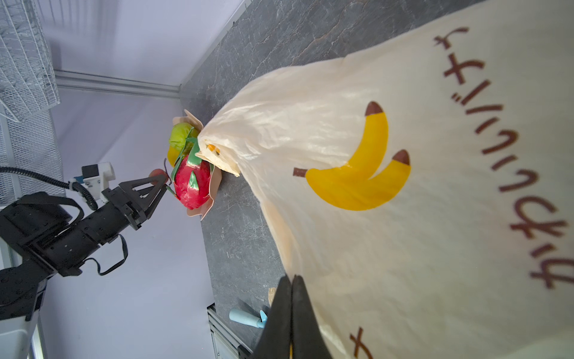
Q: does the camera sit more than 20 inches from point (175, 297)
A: Yes
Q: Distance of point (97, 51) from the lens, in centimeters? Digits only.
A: 46.1
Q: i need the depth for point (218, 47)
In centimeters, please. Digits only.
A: 44.6
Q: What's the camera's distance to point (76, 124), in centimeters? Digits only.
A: 53.2
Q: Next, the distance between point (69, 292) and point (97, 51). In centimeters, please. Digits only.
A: 55.3
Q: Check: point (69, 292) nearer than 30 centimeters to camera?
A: No
